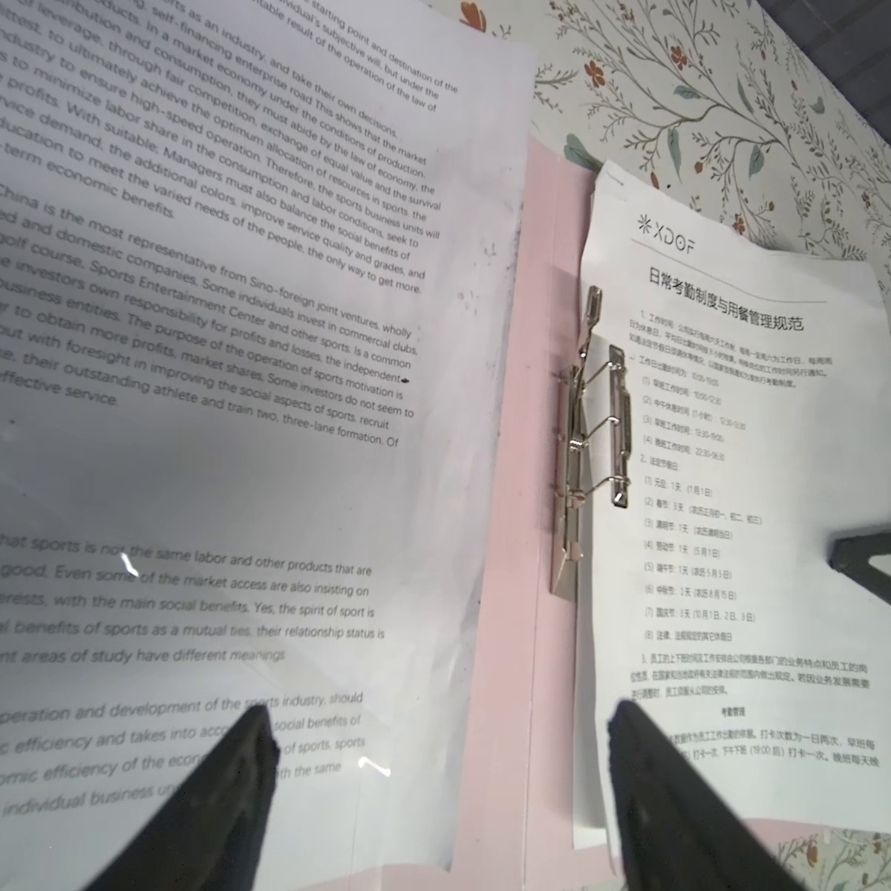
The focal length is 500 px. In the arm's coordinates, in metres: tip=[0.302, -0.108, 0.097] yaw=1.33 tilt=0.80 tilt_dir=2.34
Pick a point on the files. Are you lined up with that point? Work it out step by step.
Files: pixel (113, 387)
Where the gripper would land if lowered vertically: (319, 659)
Error right in the image ≈ -0.063 m
Error up in the image ≈ 0.075 m
Image right, in the arm's axes = (cos(yaw), sin(yaw)) = (cos(1.33), sin(1.33)) = (0.238, 0.971)
Image up, in the arm's axes = (-sin(yaw), cos(yaw)) = (-0.971, 0.238)
Move = error right × image right + error up × image up = -0.063 × (0.238, 0.971) + 0.075 × (-0.971, 0.238) = (-0.088, -0.043) m
Target = tip + move = (0.302, -0.108) + (-0.088, -0.043) = (0.214, -0.151) m
Length of the move = √((-0.088)² + (-0.043)²) = 0.098 m
Lined up (within 0.02 m)? 0.098 ≥ 0.02, so no
